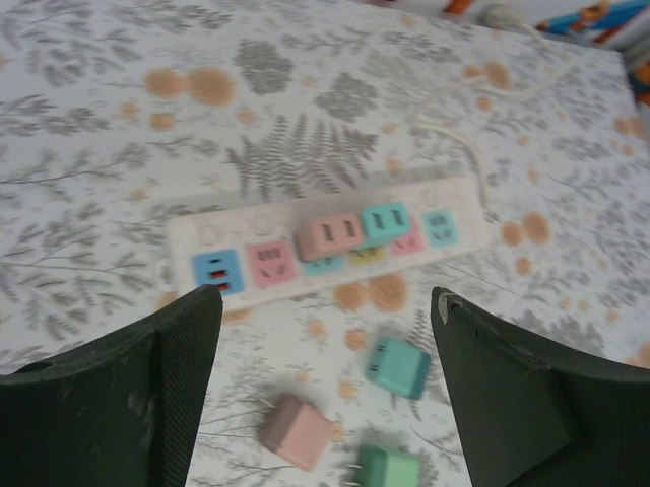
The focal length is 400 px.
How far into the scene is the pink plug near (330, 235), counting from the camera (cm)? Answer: 28.8 centimetres
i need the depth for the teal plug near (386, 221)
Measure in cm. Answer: 30.7 centimetres
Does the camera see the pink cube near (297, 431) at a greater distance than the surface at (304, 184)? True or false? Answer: false
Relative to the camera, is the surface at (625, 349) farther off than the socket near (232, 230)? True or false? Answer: true
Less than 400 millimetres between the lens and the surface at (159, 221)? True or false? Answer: true
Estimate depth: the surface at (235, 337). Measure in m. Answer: 0.322 metres
